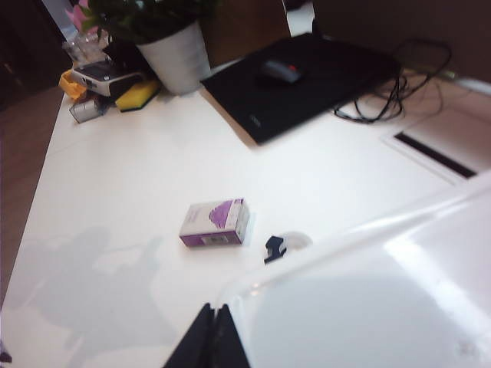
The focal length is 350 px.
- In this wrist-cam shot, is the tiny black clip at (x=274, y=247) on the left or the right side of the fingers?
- right
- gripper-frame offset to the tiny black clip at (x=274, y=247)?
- 3.0 centimetres to the right / 17.0 centimetres down / 21.8 centimetres forward
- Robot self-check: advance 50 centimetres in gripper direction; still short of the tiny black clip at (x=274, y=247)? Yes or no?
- no
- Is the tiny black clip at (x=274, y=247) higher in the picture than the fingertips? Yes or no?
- yes
